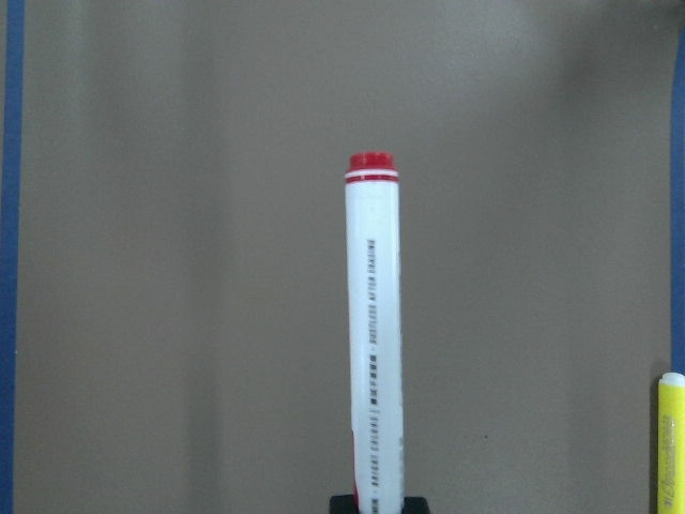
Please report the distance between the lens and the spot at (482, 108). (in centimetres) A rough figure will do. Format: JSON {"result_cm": 30}
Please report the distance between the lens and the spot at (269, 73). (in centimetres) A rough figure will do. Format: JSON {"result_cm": 29}
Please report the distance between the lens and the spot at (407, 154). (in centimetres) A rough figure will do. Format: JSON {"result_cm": 30}
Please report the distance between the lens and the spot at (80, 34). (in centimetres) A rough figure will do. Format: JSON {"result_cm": 28}
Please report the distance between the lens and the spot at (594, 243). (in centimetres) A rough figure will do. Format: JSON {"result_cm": 31}
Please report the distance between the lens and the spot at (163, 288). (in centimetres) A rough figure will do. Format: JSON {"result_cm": 28}
